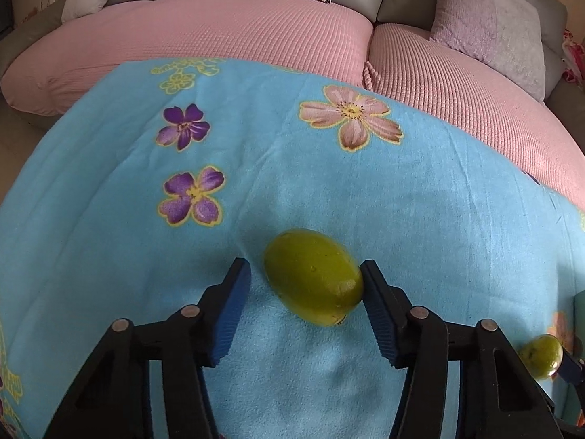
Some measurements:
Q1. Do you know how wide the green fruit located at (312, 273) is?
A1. It measures about 4.8 centimetres.

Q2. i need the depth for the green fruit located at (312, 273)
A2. Estimated at 9.9 centimetres.

